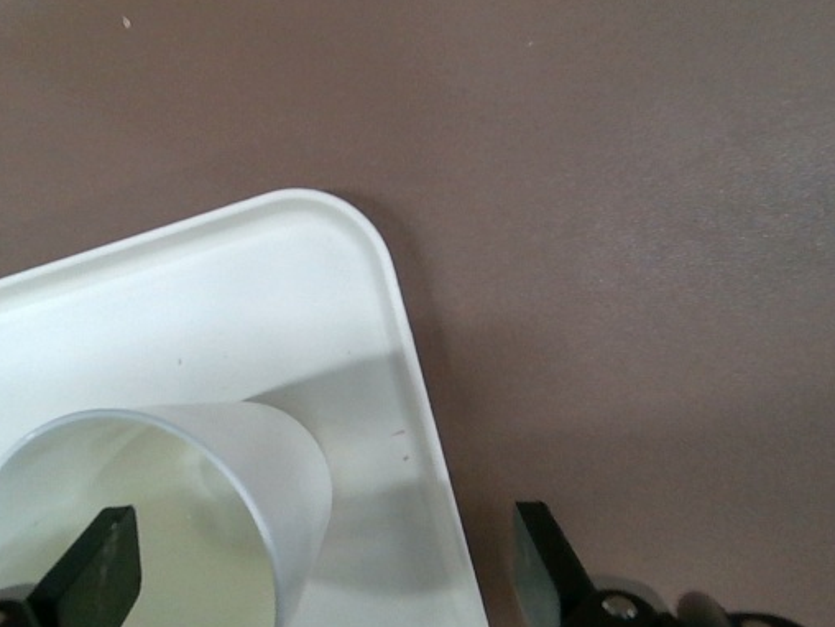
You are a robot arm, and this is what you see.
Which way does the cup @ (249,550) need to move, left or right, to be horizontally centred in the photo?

right

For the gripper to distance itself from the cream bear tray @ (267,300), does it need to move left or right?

right

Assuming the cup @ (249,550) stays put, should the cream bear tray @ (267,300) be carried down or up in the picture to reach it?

down

